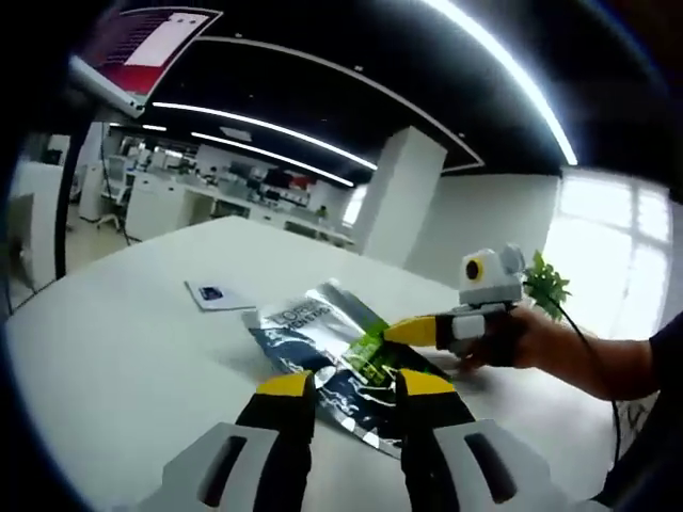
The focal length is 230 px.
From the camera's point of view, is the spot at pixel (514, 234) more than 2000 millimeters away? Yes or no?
yes
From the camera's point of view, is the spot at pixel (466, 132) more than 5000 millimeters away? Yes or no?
no
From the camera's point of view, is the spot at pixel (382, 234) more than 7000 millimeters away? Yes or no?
no
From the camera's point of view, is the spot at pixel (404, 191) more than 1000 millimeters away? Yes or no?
yes
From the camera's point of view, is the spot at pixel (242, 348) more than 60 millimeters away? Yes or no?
yes
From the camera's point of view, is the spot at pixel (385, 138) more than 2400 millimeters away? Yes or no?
yes
